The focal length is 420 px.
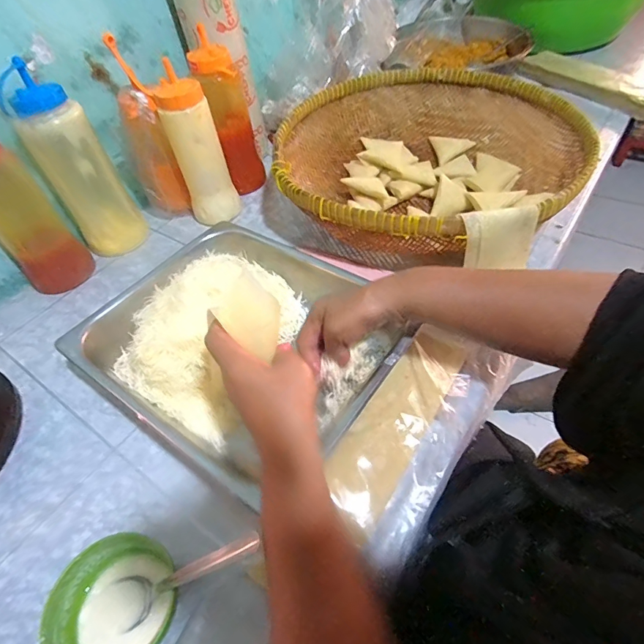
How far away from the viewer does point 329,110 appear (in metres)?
0.72

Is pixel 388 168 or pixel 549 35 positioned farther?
pixel 549 35

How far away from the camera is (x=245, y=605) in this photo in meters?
0.33

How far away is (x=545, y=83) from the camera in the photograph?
2.859 feet

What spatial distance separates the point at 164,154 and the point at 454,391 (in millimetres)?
531

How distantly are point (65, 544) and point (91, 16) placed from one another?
64.1cm

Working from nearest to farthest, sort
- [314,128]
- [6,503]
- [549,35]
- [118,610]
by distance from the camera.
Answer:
[118,610] → [6,503] → [314,128] → [549,35]

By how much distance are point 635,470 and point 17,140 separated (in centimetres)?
76.0

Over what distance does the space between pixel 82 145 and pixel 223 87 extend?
0.21m

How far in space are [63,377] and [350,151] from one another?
0.56 m

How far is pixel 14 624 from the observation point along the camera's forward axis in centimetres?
33.9

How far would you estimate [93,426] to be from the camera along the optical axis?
45.4cm

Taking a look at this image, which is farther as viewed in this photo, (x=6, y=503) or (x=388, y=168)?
(x=388, y=168)

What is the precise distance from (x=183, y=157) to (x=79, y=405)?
1.172ft

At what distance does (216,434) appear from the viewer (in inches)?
16.78

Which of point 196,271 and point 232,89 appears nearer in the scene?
point 196,271

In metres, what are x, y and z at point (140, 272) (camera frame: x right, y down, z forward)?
(-0.263, -0.072, 0.616)

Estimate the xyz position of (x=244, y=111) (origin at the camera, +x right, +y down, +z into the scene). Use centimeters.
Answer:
(-11.7, -31.7, 63.8)

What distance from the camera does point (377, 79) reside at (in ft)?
2.39

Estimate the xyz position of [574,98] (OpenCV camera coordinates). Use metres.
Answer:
(0.501, -0.442, 0.826)

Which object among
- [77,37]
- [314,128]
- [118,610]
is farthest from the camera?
[314,128]

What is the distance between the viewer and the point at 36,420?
1.540ft

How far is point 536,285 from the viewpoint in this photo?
34.4 cm
